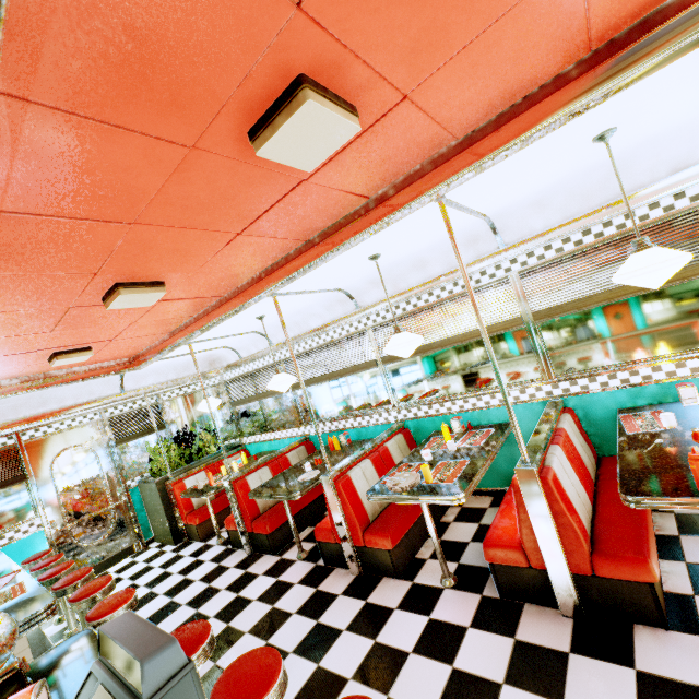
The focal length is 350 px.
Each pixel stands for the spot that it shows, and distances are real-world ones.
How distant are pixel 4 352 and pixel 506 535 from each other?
15.4 feet

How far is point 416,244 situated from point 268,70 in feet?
8.76

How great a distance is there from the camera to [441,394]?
179 inches

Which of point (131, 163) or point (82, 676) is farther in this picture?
point (82, 676)

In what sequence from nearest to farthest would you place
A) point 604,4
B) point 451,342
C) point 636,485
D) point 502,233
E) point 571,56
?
point 604,4
point 571,56
point 636,485
point 502,233
point 451,342

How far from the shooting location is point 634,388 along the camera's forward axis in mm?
3326

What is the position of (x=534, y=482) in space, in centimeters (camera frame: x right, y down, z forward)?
(128, 92, 241)

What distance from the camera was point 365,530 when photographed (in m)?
3.64

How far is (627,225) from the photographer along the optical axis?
314 centimetres

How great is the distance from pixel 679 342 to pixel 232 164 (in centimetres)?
386

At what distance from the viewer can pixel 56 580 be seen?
13.7 ft

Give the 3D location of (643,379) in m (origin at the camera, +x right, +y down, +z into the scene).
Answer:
(2.75, 0.28, 3.27)

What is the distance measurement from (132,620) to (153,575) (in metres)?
5.46

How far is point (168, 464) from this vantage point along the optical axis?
670cm

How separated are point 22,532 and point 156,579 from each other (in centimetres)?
233

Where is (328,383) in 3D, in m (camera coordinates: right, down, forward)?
(-0.35, 0.56, 5.73)

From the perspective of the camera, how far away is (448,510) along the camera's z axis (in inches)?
171

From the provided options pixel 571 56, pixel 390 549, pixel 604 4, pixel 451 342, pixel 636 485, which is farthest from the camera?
pixel 451 342

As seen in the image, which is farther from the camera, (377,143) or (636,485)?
(636,485)

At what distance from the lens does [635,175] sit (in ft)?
9.70

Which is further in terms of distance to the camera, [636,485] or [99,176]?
[636,485]

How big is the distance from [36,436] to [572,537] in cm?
750

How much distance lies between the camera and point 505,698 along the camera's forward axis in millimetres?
2072
